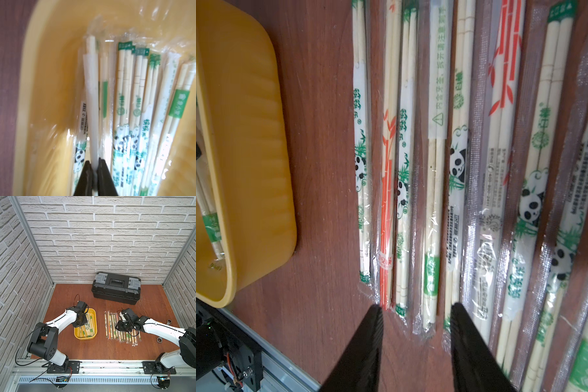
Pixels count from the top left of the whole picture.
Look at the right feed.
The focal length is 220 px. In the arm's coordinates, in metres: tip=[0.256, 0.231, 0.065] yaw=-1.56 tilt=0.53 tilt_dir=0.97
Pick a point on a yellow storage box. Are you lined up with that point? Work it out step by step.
Yellow storage box: at (250, 143)
Going straight down, the gripper lands at: (457, 267)
Gap right in the image ≈ -0.154 m
Gap up in the image ≈ 0.073 m
Image right, in the arm's axes = (cos(yaw), sin(yaw)) = (cos(-1.56), sin(-1.56)) = (0.011, -1.000)
Image up, in the arm's axes = (-sin(yaw), cos(yaw)) = (1.000, 0.011)
Move = gap right × image right + gap up × image up = -0.154 × (0.011, -1.000) + 0.073 × (1.000, 0.011) = (0.071, 0.155) m
New position = tip + move = (0.256, 0.231) + (0.071, 0.155) = (0.327, 0.386) m
Distance to move = √(0.071² + 0.155²) = 0.170 m
Lined up (within 0.02 m)? 0.170 ≥ 0.02, so no
